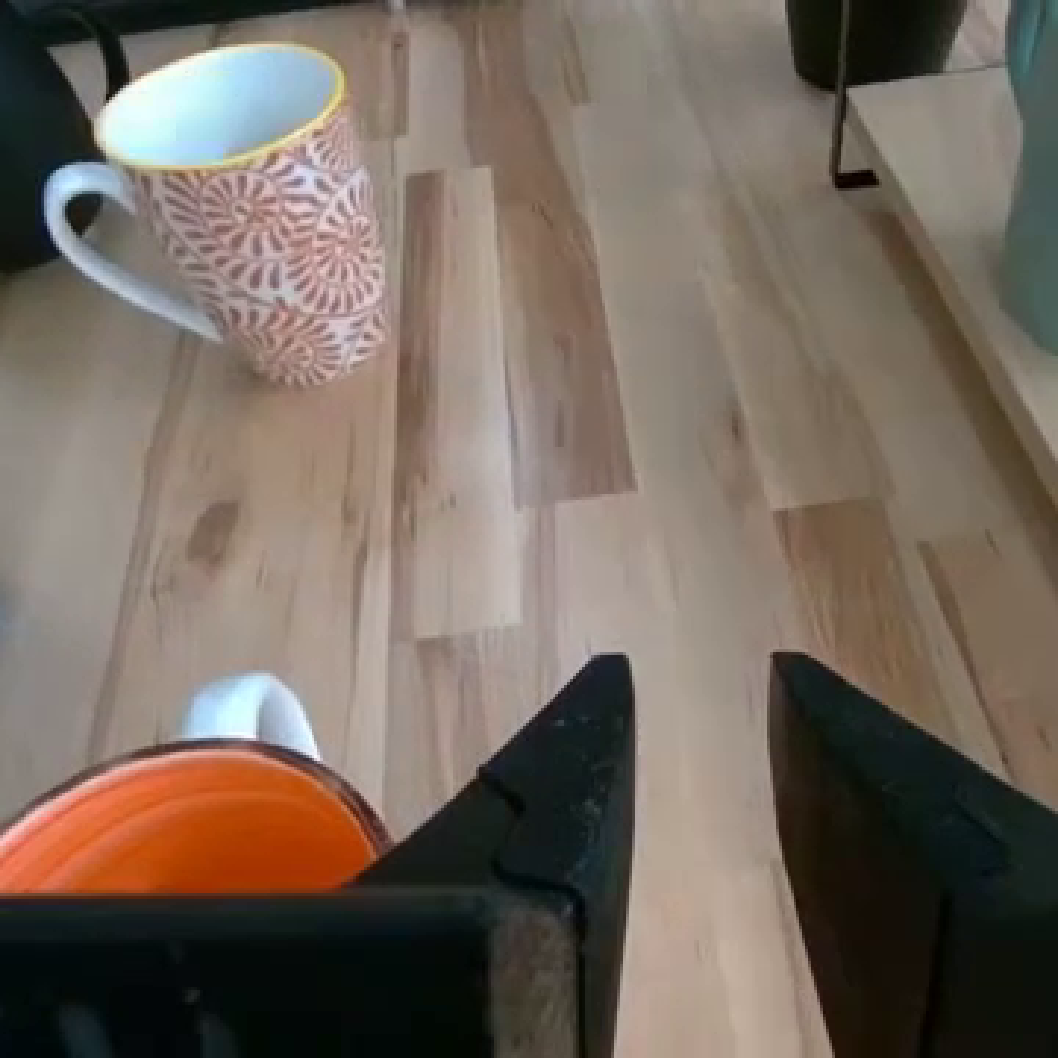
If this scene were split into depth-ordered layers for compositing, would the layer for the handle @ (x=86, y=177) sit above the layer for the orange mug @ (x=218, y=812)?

No.

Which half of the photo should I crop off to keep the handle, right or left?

Right.

